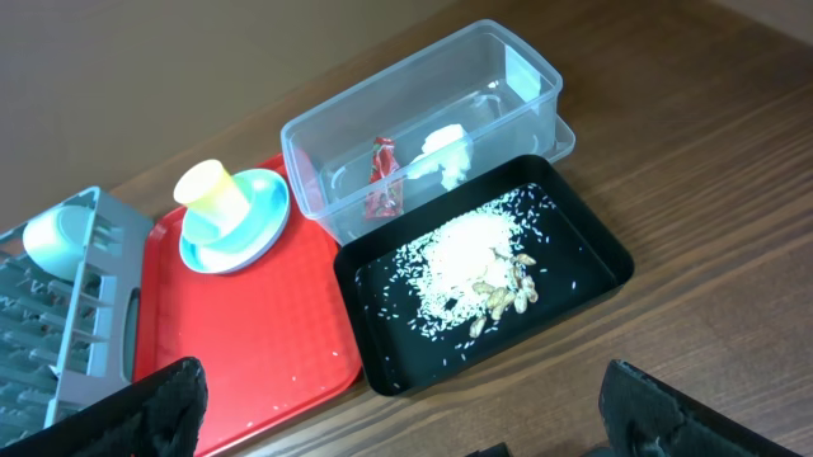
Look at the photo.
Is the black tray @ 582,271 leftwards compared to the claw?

No.

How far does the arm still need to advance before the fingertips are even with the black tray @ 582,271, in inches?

11.3 in in the pointing direction.

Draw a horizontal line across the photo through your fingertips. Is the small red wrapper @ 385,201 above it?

Yes.

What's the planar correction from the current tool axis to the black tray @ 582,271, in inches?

It's 7.0 in right and 5.5 in down in the gripper's frame.

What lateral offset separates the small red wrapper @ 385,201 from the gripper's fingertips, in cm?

From here, 2.2 cm left.

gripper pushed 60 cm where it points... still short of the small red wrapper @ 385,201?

No.

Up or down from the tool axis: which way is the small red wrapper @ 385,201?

Go down.

